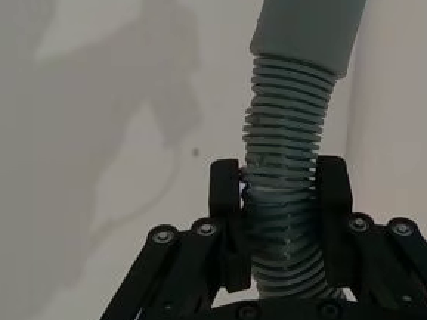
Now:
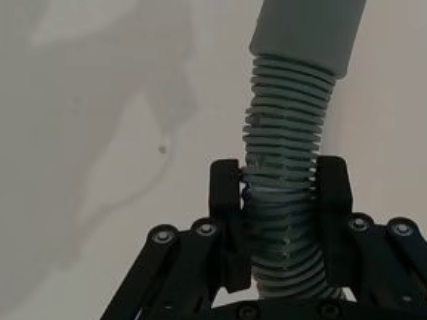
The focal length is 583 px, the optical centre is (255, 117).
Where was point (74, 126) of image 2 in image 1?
[87, 136]
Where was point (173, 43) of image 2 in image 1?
[179, 55]
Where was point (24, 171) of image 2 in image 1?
[40, 181]
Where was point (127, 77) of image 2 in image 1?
[136, 88]
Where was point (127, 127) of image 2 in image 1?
[137, 136]
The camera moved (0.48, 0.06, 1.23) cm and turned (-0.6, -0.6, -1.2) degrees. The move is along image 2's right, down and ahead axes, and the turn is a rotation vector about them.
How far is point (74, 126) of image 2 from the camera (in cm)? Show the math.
Match in image 1: (87, 136)
Lens distortion: small
With the camera's turn undone = (87, 136) rotated by (0.6, 0.6, 1.2) degrees = (93, 126)
Shift in x = 93 − 74 = 19 px
Pixels from centre = 93 − 255 = -162 px
Depth = (focal length × move right − pixels from centre × move ahead) / shift = (583 × 0.48 − (-162) × 1.23) / 19 = (279.84 − (-199.26)) / 19 = 479.1 / 19 = 25.2 cm
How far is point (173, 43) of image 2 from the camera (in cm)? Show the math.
Match in image 1: (179, 55)
Lens distortion: small
With the camera's turn undone = (179, 55) rotated by (0.6, 0.6, 1.2) degrees = (186, 47)
Shift in x = 186 − 173 = 13 px
Pixels from centre = 186 − 255 = -69 px
Depth = (focal length × move right − pixels from centre × move ahead) / shift = (583 × 0.48 − (-69) × 1.23) / 13 = (279.84 − (-84.87)) / 13 = 364.71 / 13 = 28.1 cm
